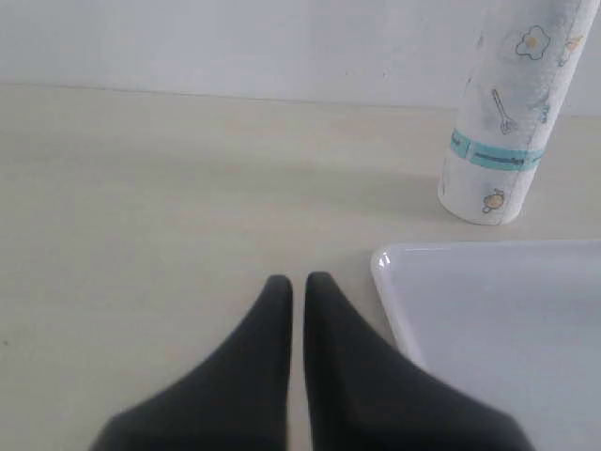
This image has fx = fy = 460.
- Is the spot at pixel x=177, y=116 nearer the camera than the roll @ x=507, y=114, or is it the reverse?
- Of the spot at pixel x=177, y=116 and the roll @ x=507, y=114, the lower depth value goes to the roll @ x=507, y=114.
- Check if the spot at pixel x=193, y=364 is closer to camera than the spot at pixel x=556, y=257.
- yes
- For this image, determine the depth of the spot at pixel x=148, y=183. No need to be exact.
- The spot at pixel x=148, y=183 lies at roughly 46 centimeters from the camera.
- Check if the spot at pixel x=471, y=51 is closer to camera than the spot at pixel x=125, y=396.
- no
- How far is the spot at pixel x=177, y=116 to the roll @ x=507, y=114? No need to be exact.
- The distance from the spot at pixel x=177, y=116 to the roll @ x=507, y=114 is 39 centimeters.
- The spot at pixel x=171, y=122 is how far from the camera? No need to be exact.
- The depth of the spot at pixel x=171, y=122 is 58 centimeters.
